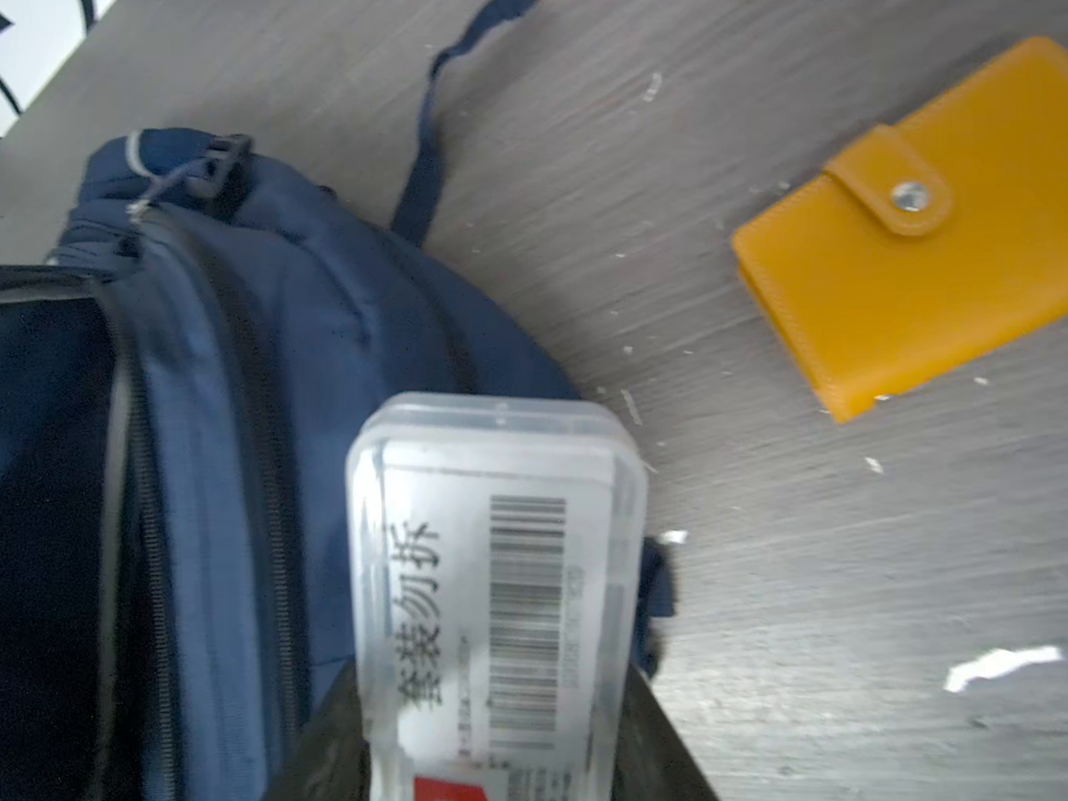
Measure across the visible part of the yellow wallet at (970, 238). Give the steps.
True span ~ 7.5 cm
Opposite edges: (902, 120), (1025, 332)
Span in the image = sqrt((1025 - 902)**2 + (332 - 120)**2) = 245 px
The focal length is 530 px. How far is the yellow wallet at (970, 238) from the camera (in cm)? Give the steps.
Distance = focal length * true span / span in the image = 530 * 7.5 / 245 = 16.2 cm
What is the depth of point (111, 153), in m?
0.334
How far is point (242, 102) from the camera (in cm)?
37.8
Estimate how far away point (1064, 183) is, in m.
0.160
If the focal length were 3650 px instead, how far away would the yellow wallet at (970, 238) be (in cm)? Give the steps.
Distance = focal length * true span / span in the image = 3650 * 7.5 / 245 = 111.7 cm
